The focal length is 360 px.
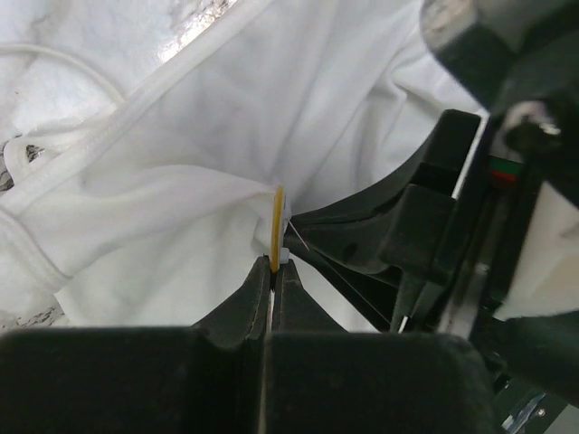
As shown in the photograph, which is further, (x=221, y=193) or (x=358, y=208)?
(x=221, y=193)

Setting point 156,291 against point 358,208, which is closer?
point 358,208

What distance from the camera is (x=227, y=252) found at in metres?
0.194

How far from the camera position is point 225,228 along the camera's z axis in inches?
7.46

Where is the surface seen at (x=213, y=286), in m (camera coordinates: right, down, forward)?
(-0.043, 0.036, 0.196)

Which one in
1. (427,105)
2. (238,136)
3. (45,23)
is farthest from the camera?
(427,105)

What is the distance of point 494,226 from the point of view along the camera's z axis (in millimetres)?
85

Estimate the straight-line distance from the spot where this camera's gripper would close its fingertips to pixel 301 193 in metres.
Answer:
0.063

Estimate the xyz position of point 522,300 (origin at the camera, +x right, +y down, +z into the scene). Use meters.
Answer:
(0.049, 0.017, 0.074)

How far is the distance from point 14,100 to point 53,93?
0.014m

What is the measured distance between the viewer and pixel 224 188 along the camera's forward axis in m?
0.164

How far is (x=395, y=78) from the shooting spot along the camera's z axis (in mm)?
203

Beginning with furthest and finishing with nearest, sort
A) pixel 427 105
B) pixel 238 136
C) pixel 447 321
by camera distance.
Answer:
pixel 427 105 → pixel 238 136 → pixel 447 321

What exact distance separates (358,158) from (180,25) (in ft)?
0.376

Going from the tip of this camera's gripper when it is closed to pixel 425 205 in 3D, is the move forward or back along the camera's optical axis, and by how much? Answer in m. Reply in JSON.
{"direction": "back", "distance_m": 0.061}

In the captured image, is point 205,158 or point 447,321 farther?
point 205,158

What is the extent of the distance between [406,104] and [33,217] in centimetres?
19.9

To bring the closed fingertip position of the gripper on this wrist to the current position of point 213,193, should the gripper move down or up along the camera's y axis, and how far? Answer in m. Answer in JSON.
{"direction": "up", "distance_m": 0.031}

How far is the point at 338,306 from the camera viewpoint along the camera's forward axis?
233 millimetres

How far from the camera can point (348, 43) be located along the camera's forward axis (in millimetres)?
187

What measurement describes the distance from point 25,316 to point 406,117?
227 millimetres

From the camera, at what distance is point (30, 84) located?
14.1 cm

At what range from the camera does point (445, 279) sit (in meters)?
0.081

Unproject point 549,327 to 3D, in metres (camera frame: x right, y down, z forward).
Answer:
(0.067, 0.027, 0.090)

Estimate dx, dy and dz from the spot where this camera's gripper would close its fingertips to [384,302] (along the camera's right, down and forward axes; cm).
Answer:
(4.6, 1.5, 0.0)

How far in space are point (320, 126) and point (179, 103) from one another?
0.243 ft

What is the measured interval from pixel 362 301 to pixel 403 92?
124 millimetres
